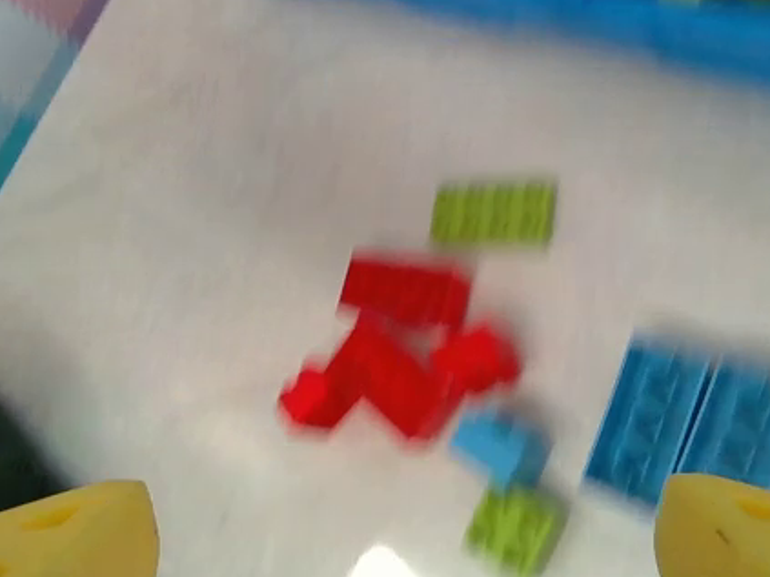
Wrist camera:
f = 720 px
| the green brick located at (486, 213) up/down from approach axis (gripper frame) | Down: 74 millimetres. |
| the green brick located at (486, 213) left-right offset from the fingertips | Right: 45 millimetres. |
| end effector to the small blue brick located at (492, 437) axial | 167 millimetres. |
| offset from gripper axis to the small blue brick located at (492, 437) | Right: 40 millimetres, down: 134 millimetres. |
